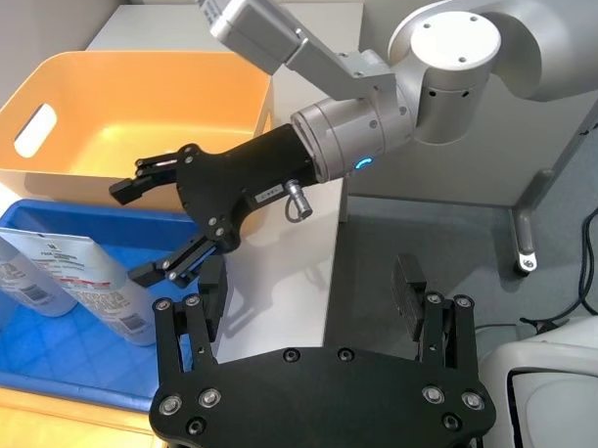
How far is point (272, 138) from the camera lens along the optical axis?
0.903 feet

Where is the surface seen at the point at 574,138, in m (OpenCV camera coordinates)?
(0.728, -0.227, 1.015)

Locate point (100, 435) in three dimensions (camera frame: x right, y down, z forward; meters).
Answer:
(-0.172, 0.183, 0.328)

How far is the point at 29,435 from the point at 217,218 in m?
0.278

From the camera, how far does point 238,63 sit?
414 millimetres

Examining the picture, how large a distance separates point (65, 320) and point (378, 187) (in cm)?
105.2

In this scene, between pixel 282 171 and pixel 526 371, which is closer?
pixel 282 171

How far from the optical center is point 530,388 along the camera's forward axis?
699 millimetres

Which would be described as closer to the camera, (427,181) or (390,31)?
(390,31)

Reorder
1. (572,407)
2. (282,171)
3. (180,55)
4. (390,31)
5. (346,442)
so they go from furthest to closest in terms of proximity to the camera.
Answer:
(390,31) > (572,407) > (180,55) > (282,171) > (346,442)

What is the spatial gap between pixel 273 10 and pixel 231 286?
30.6cm

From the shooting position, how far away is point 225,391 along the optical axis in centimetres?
11.0

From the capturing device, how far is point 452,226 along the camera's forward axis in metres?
1.397

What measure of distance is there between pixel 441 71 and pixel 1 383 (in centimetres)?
41.2

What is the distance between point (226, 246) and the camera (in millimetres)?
250

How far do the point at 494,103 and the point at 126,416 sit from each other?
101.3 centimetres

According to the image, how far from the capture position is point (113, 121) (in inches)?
19.74

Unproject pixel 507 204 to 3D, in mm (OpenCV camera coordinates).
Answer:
(692, -63, 1276)

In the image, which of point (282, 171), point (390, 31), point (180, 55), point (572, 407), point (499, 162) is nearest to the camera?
point (282, 171)

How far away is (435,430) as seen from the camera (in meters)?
0.098

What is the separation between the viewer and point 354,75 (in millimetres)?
228

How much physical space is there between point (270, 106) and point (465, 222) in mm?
1156

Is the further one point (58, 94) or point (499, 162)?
point (499, 162)
